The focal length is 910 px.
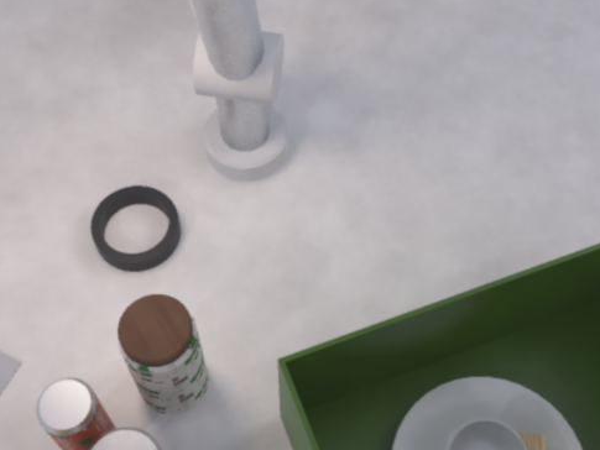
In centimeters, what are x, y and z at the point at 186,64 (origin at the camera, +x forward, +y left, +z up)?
(115.4, 14.5, 20.4)

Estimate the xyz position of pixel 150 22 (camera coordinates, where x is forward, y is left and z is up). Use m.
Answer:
(1.187, 0.196, 0.265)

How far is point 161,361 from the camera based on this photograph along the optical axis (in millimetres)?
807

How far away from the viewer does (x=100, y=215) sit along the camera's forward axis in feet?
3.352

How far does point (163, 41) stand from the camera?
46.15 inches

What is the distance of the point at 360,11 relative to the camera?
1198 mm

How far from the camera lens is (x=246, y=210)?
3.455ft

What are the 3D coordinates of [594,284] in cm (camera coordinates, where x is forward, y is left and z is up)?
(93.7, -30.4, -6.2)

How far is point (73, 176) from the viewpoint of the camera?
3.524ft

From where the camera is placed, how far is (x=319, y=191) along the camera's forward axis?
1066mm

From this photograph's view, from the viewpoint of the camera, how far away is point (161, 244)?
1005mm

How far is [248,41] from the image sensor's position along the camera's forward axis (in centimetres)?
84.8
